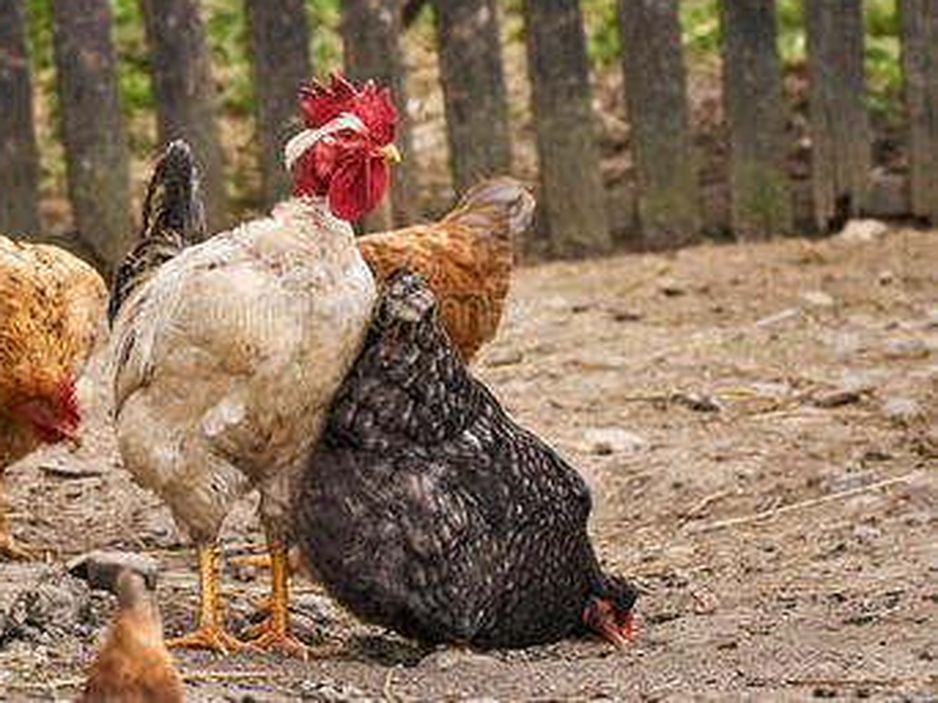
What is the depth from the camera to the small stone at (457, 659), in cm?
806.5
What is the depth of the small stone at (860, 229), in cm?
1554.6
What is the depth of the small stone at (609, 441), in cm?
1155.2
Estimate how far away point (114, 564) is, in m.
8.811
